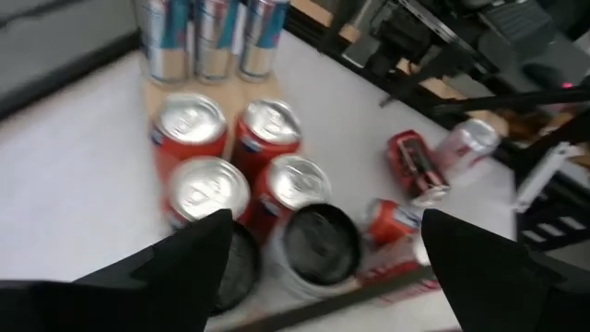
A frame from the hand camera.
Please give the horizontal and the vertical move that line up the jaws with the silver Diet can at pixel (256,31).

6.6 cm left and 9.2 cm up

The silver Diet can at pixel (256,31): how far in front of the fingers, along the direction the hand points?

about 33.6 cm

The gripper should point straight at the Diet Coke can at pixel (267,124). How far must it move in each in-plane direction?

3.7 cm left and 0.3 cm up

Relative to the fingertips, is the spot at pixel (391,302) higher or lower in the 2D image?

lower

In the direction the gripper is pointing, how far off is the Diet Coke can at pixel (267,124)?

about 16.2 cm

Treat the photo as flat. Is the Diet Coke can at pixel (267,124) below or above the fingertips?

above

